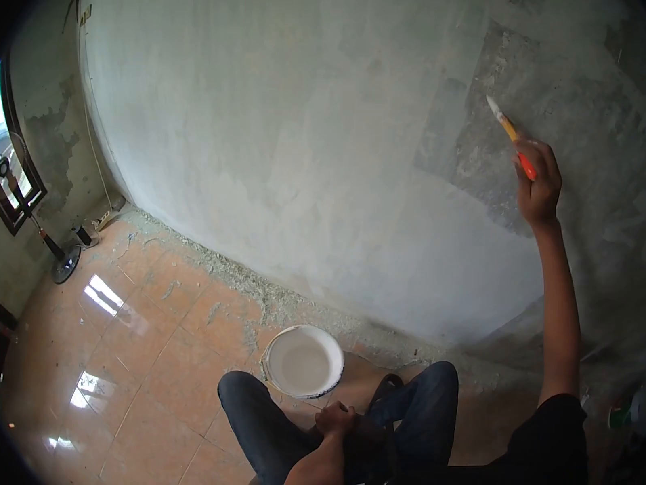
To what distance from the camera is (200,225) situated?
1.167 metres

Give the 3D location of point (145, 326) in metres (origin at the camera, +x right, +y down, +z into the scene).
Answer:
(-0.947, 0.444, 1.010)

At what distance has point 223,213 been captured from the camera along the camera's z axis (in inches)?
38.33

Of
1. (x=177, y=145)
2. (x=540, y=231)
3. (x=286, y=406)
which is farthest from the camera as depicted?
(x=286, y=406)

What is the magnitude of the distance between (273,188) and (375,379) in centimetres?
89.9

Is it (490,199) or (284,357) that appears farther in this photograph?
(284,357)

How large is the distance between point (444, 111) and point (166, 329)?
54.43 inches

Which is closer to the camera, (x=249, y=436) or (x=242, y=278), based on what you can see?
(x=249, y=436)

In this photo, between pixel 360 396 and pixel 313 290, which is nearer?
pixel 360 396

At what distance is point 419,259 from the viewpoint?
2.323 ft

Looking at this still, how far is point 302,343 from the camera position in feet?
3.022

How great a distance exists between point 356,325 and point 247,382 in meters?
0.740

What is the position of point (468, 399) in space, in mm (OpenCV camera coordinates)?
(714, 800, 904)

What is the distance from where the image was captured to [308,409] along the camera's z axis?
0.872 meters

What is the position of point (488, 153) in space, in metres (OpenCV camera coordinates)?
(0.336, -0.183, 0.400)

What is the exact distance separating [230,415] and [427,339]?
3.078 ft

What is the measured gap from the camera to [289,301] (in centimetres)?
118.9

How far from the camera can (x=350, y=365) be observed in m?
1.014

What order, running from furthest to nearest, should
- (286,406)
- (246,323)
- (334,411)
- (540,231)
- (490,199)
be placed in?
(246,323) → (286,406) → (334,411) → (490,199) → (540,231)

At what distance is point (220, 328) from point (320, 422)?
724 mm

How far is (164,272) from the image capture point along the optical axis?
47.33 inches

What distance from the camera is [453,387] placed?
1.717 feet

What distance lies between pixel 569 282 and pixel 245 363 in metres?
1.138
